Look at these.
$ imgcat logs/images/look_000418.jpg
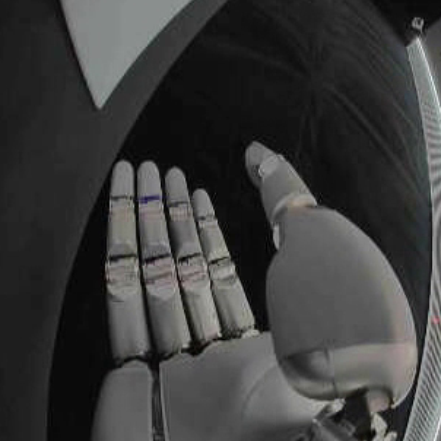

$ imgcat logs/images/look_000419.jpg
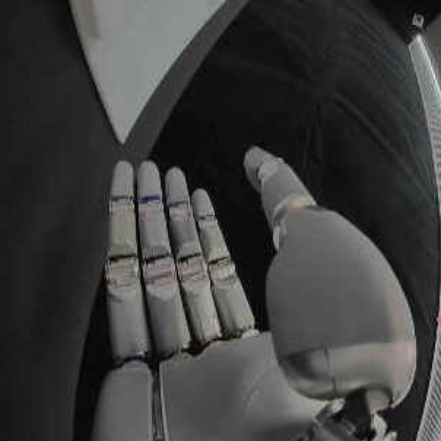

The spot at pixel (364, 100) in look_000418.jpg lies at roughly 113.5 centimeters from the camera.
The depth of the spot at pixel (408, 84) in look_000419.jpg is 154.5 centimeters.
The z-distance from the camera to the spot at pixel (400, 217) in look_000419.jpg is 99.3 centimeters.
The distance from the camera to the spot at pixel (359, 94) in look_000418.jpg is 112.5 centimeters.
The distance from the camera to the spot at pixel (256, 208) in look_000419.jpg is 73.5 centimeters.
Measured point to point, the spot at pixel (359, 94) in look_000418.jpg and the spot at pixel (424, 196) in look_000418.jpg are 113.4 centimeters apart.
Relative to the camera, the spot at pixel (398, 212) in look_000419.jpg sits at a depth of 98.9 centimeters.
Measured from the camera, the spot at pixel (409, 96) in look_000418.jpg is 156.9 centimeters away.
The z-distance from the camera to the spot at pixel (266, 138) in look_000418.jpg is 79.0 centimeters.
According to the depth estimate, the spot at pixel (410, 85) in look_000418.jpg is 168.8 centimeters from the camera.
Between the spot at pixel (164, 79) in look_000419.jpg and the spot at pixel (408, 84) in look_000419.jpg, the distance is 303.2 centimeters.
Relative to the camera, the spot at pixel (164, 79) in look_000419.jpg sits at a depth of 26.4 centimeters.
